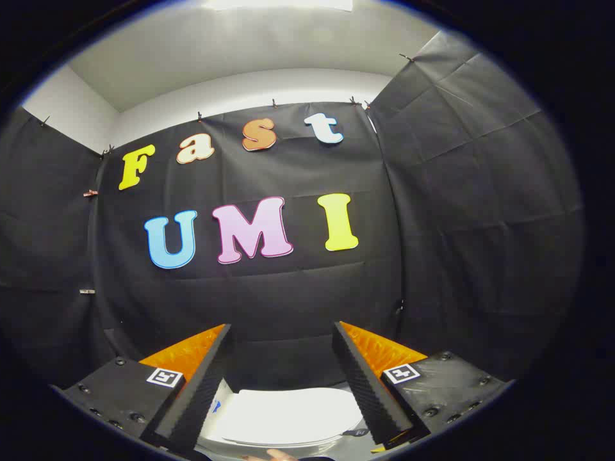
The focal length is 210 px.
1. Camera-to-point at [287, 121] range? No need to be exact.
~112 cm
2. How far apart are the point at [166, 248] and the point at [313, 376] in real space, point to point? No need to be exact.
~102 cm
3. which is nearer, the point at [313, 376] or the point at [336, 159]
the point at [313, 376]
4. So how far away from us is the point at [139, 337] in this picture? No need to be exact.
~71 cm
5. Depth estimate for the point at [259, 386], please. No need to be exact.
~73 cm
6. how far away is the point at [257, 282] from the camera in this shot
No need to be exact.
~85 cm
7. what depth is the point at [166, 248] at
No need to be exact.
~85 cm
